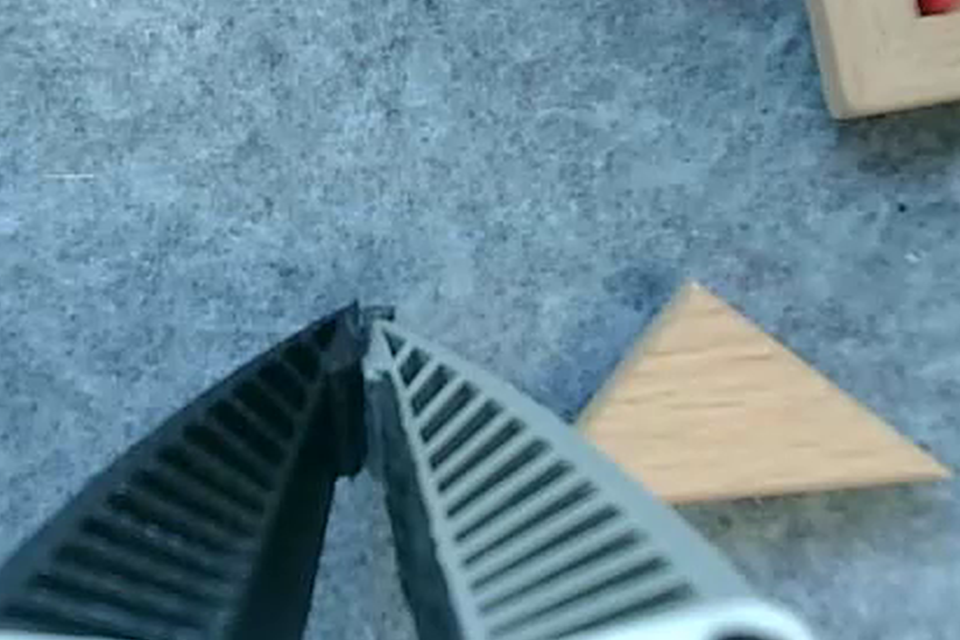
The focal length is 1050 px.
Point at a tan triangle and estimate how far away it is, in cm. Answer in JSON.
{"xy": [714, 410], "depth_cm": 11.5}
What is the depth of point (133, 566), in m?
0.088
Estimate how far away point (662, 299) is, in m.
0.124
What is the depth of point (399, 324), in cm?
12.7
